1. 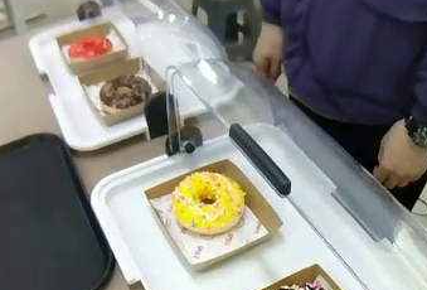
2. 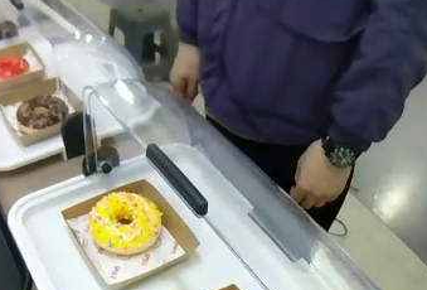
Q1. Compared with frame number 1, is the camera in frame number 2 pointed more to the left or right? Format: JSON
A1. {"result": "right"}

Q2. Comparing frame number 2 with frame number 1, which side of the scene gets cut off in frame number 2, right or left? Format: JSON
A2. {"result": "left"}

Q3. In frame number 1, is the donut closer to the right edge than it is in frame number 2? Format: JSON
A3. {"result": "yes"}

